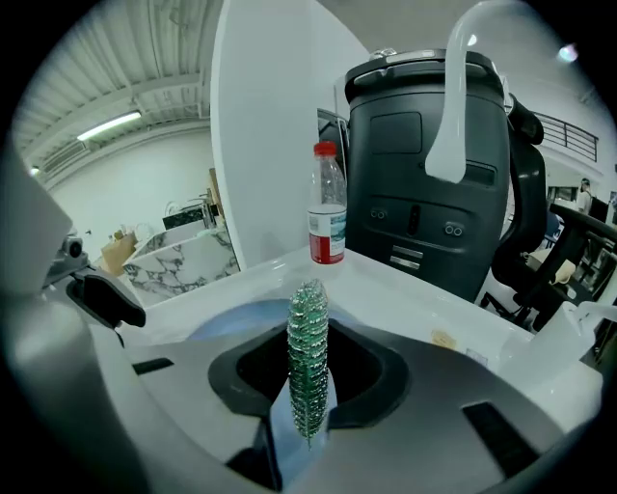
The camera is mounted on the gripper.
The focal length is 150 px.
From the look of it, point (x=321, y=258) is 250 mm from the camera.
From the look of it, point (x=200, y=264) is 502 mm from the camera.
From the look of it, point (x=404, y=172) is 347 mm from the camera.
From the look of it, point (x=227, y=196) is 263 mm from the camera.
From the look of it, point (x=394, y=255) is 454 mm from the camera.
From the look of it, point (x=223, y=284) is 252 mm from the camera.
In this image, the depth of point (x=356, y=187) is roughly 484 mm.
